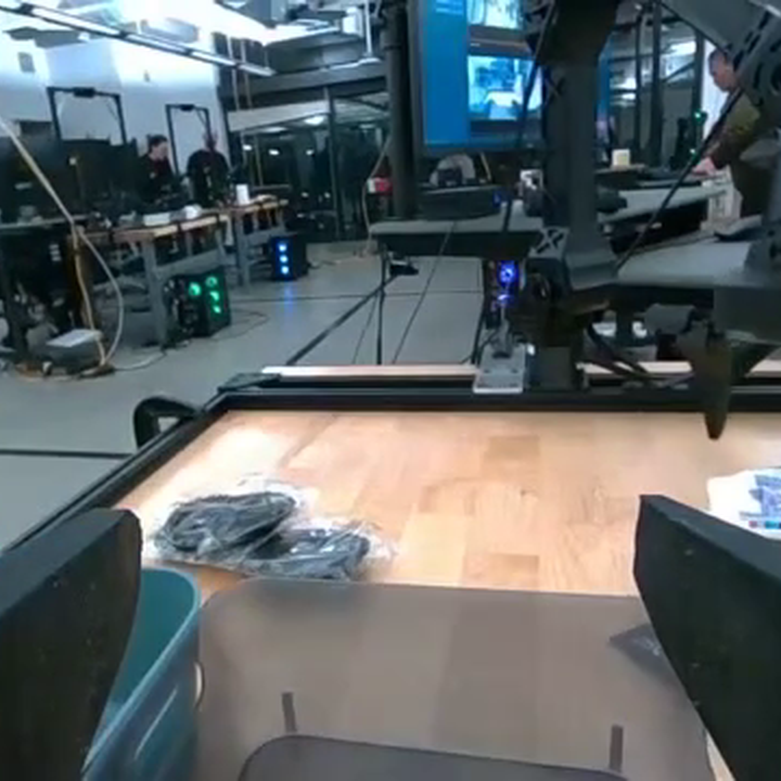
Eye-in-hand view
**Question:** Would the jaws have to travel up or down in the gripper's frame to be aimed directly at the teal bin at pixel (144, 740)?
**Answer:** down

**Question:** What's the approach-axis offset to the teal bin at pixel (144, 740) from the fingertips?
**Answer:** roughly 9.8 cm

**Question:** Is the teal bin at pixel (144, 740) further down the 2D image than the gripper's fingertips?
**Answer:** yes

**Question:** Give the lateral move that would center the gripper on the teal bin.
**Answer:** left by 7.4 cm

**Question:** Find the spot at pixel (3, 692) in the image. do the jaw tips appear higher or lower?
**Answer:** higher

